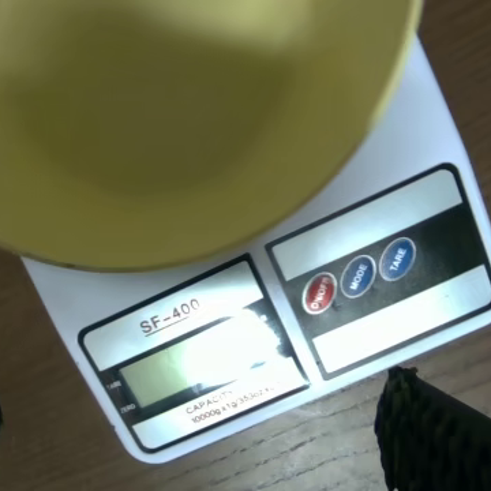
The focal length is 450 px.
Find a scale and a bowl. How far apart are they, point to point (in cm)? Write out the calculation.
Scale: at (416, 150), depth ≈ 14.6 cm
Bowl: at (119, 123), depth ≈ 13.2 cm
Offset in the image plane ≈ 9.6 cm
Depth offset = 14.6 − 13.2 = 1.4 cm
Distance = √(offset in the image plane² + depth offset²) = √(9.6² + 1.4²) = 9.7 cm
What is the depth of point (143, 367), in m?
0.16
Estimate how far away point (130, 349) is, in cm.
15.8
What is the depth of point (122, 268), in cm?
8.9
